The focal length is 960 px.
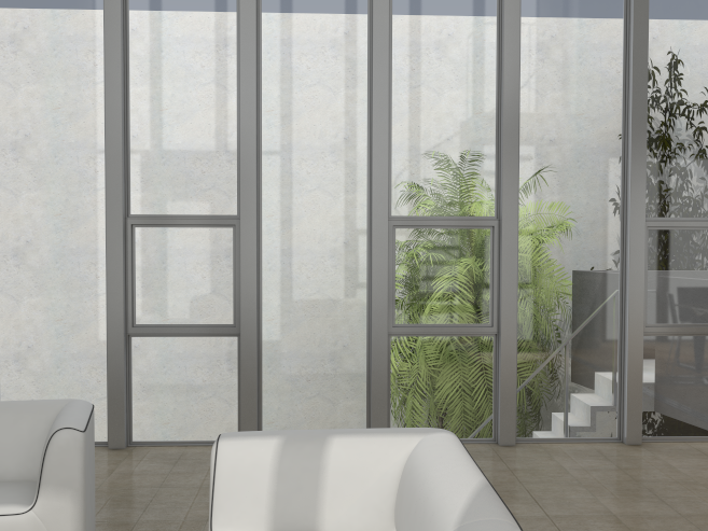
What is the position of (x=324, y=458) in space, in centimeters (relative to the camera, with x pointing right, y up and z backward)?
(-11, -72, -357)

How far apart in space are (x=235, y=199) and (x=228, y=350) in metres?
1.07

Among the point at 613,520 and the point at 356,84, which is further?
the point at 356,84

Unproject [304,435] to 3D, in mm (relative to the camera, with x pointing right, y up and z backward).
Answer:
(-189, -651, -3643)

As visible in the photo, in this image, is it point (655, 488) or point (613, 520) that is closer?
point (613, 520)

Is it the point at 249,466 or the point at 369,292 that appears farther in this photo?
the point at 369,292

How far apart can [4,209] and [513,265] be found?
3.57m

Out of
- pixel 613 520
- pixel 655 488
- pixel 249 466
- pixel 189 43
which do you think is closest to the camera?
pixel 249 466

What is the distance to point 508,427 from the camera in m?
6.73

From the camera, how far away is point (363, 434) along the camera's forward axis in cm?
365

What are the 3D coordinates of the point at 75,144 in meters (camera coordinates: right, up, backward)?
(-1.93, 0.84, -6.70)

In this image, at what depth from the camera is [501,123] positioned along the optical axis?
22.1 ft

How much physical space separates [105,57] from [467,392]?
3.43 metres

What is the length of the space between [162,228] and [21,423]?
8.61 feet

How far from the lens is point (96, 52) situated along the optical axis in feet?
21.9

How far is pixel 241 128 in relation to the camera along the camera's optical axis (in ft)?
21.7

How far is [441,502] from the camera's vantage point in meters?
2.77

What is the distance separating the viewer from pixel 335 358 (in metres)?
6.80

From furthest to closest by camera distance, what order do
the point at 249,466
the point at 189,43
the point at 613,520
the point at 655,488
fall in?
the point at 189,43 > the point at 655,488 > the point at 613,520 > the point at 249,466

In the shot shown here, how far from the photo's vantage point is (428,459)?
3.27 meters

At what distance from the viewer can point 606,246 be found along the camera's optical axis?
269 inches

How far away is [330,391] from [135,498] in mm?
1824

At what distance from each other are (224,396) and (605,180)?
10.3 ft
